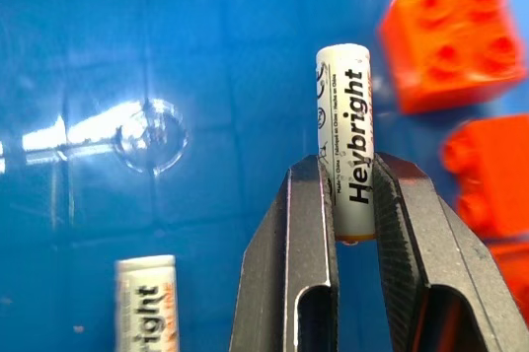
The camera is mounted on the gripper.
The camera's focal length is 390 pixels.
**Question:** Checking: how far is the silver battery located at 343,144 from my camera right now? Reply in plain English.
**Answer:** The silver battery located at 343,144 sits 93 millimeters from the camera.

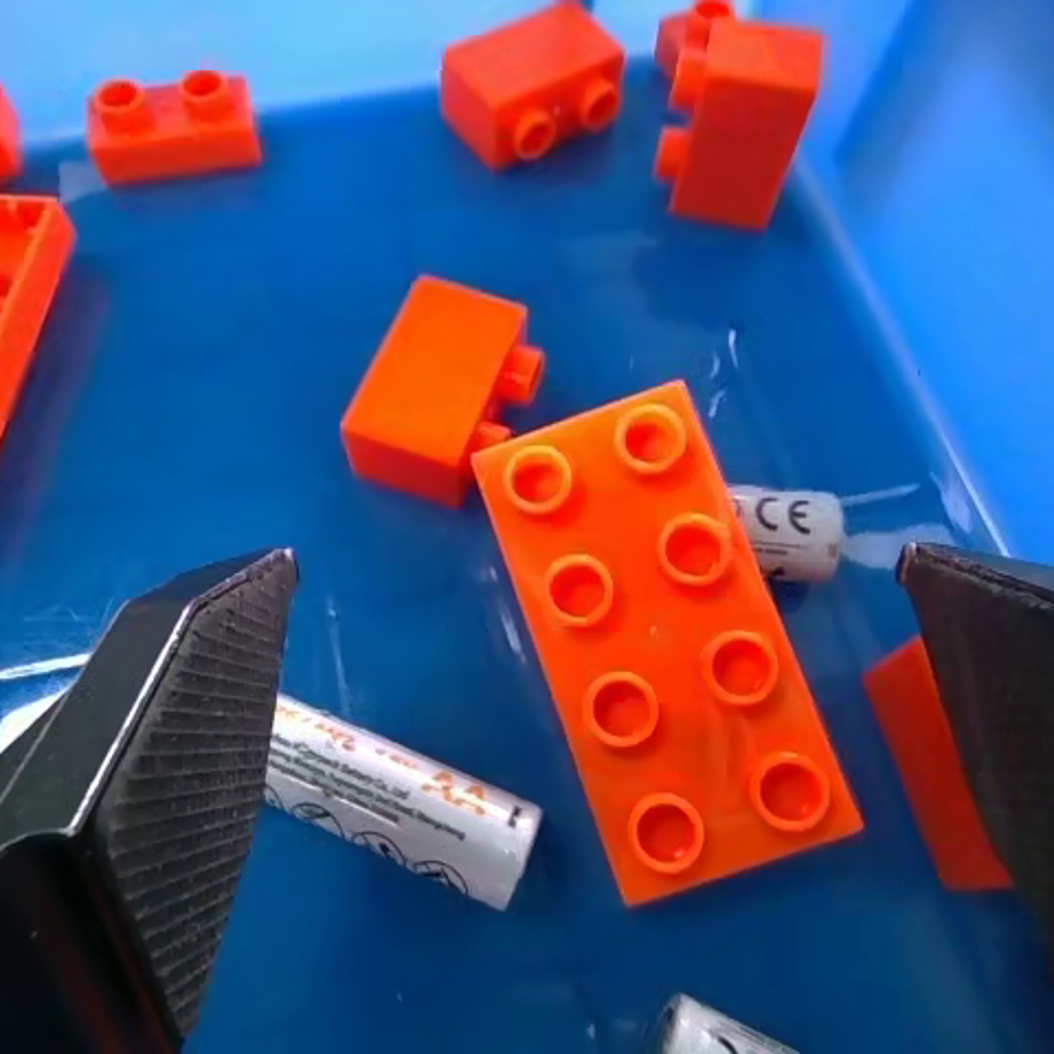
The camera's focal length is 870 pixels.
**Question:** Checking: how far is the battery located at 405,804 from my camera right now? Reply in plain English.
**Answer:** The battery located at 405,804 sits 104 millimeters from the camera.

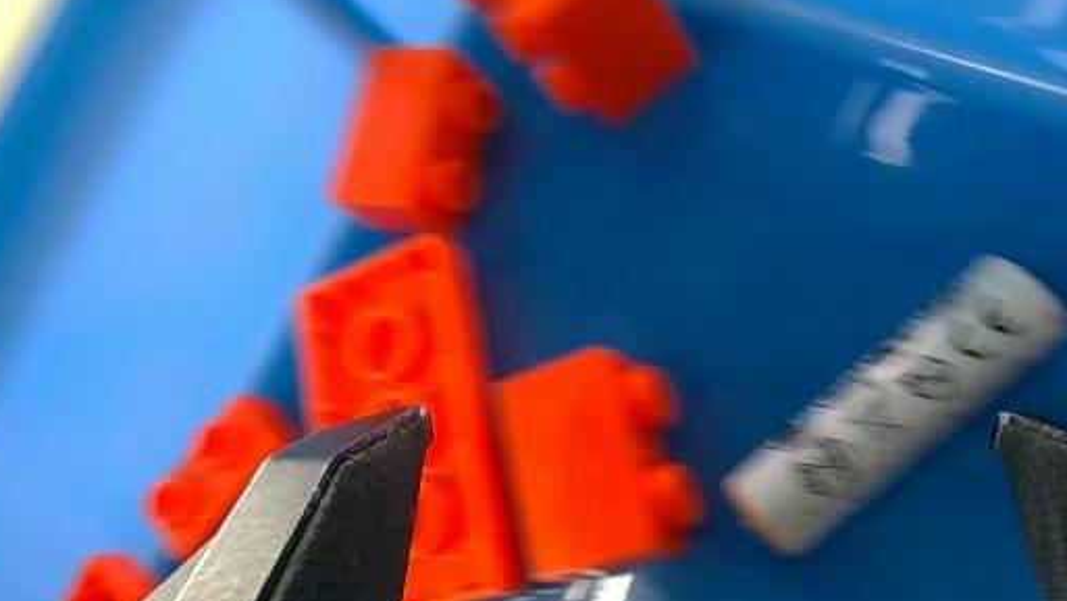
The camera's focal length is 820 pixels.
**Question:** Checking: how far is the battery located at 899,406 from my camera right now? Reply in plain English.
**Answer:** The battery located at 899,406 sits 109 millimeters from the camera.

